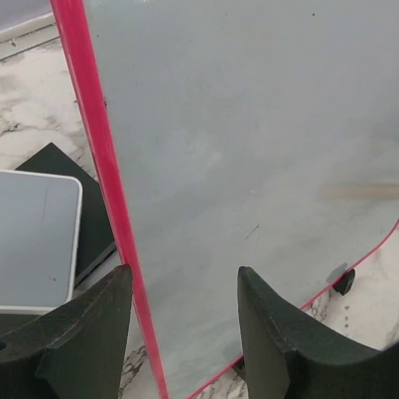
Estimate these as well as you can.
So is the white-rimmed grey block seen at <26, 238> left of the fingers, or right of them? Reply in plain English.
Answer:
Aligning the TCP with the white-rimmed grey block seen at <26, 238> requires a shift to the left.
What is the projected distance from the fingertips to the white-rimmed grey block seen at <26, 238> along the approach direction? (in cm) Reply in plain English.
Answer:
In the gripper's forward direction, the gap from the tips to the white-rimmed grey block seen at <26, 238> measures 8.9 cm.
